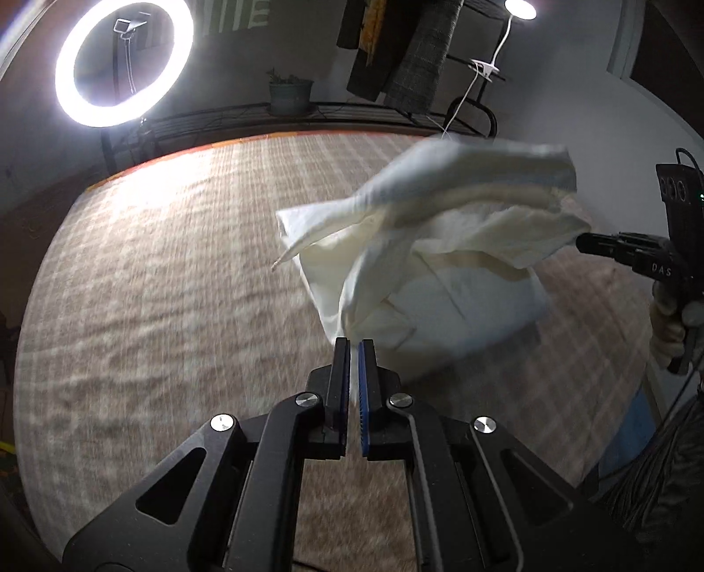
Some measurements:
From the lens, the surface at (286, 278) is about 9.3 inches away.
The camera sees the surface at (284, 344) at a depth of 7.9 inches.
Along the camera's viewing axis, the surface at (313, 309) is 8.8 inches out.
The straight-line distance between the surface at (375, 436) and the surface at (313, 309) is 6.3 inches.
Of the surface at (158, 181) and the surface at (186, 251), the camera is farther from the surface at (158, 181).
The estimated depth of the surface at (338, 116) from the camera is 32.9 inches.
